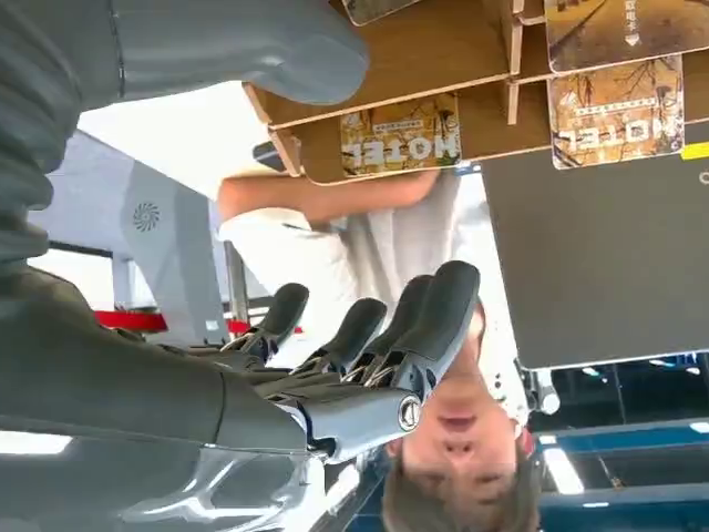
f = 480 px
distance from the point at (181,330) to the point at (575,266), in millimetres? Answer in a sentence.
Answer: A string stretched from the point at (181,330) to the point at (575,266) would measure 1296 millimetres.
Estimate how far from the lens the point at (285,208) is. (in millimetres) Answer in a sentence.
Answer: The point at (285,208) sits 582 millimetres from the camera.
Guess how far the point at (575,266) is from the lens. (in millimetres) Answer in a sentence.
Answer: The point at (575,266) appears at a camera distance of 316 millimetres.
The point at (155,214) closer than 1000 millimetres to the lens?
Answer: No.
